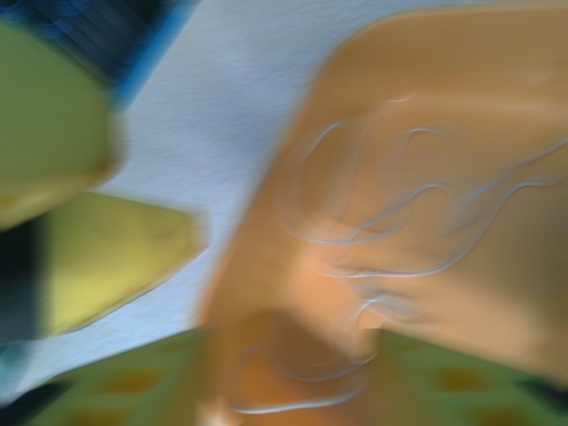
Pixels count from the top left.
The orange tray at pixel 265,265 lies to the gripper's left.
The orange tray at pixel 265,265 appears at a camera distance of 21.9 cm.
